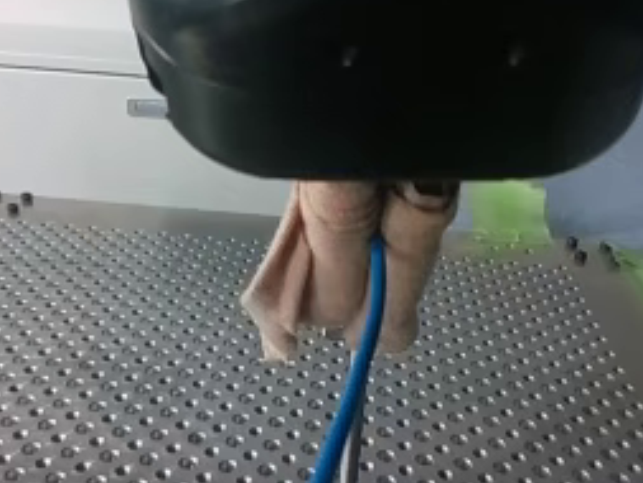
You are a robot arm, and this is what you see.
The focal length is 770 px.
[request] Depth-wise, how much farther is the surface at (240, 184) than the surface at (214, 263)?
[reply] 580 mm
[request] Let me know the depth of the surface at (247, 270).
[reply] 603 mm
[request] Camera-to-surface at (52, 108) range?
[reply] 1168 mm
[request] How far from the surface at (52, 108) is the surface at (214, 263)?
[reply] 677 mm
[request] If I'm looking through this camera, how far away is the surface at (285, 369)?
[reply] 473 mm
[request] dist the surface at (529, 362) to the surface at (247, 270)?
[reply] 226 mm
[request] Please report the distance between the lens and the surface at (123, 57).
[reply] 1180 mm
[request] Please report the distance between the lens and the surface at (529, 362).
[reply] 498 mm
